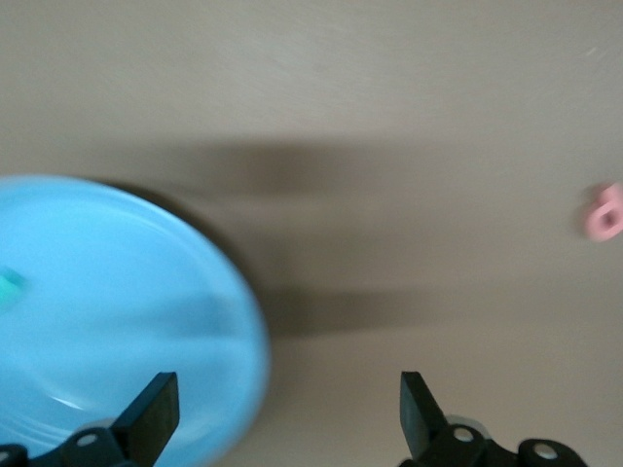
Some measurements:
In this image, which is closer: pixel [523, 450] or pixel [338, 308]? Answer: pixel [523, 450]
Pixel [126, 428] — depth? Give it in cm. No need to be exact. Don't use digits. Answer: eleven centimetres
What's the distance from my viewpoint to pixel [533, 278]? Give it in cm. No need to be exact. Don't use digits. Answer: twenty-five centimetres
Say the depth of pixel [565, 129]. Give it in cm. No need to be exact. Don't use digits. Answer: twenty-two centimetres
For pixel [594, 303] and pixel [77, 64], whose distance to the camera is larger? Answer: pixel [594, 303]
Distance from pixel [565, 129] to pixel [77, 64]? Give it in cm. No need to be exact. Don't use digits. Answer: twenty-seven centimetres
